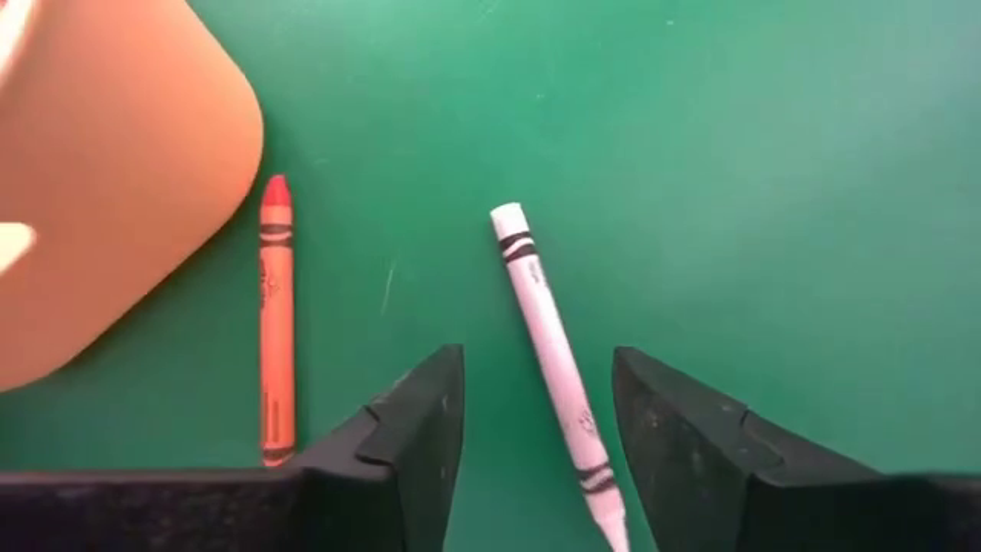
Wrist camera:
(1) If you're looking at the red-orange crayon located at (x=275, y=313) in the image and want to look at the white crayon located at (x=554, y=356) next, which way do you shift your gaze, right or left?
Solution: right
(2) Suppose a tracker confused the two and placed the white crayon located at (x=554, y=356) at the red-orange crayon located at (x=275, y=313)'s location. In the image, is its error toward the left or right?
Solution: left
